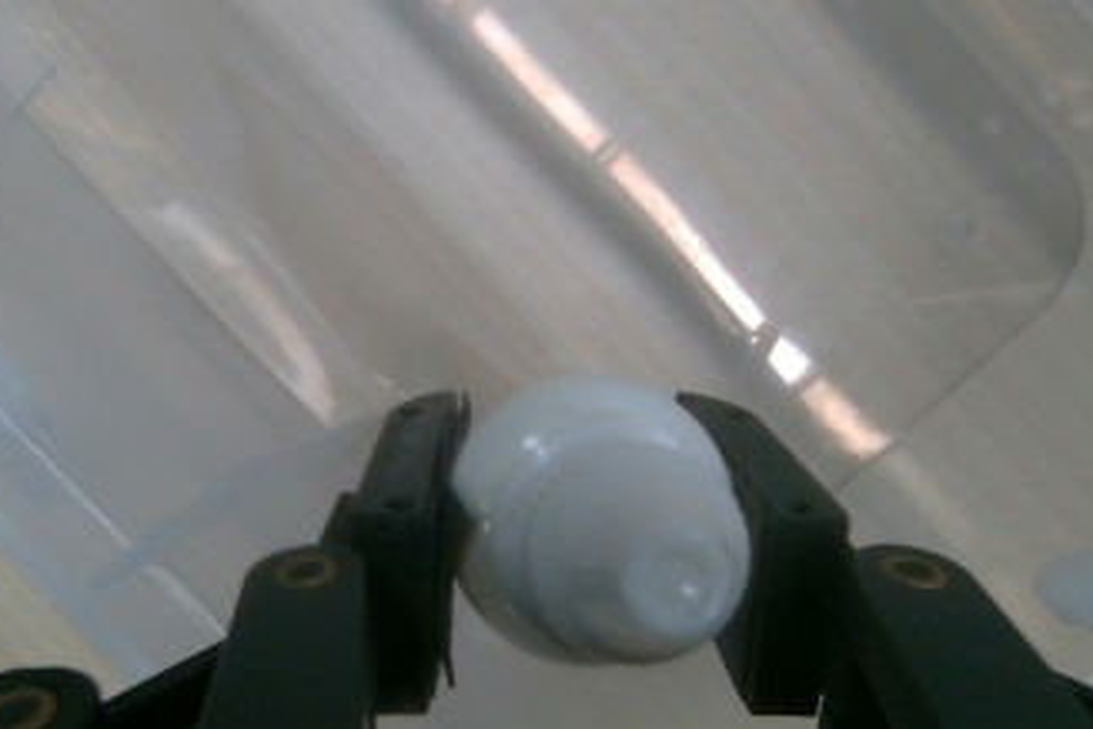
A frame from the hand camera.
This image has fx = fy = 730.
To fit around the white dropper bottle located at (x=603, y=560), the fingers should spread 28 millimetres.
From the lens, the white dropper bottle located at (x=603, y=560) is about 70 millimetres away.
